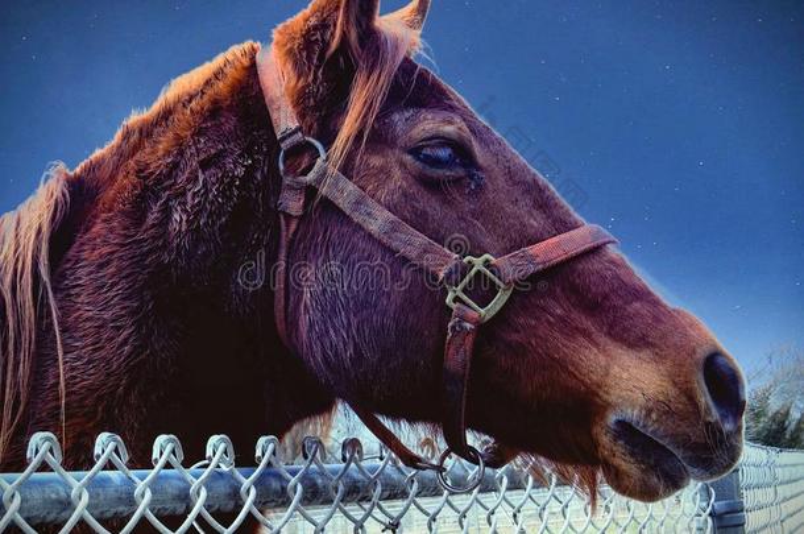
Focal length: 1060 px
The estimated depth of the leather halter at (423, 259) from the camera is 98.1 cm.
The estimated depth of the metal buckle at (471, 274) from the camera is 96.9 cm.
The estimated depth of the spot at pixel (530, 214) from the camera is 99.8 cm.
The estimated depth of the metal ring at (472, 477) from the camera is 97.9 cm.
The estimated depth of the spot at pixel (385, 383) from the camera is 98.9 cm.
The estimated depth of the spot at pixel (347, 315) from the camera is 99.8 cm.
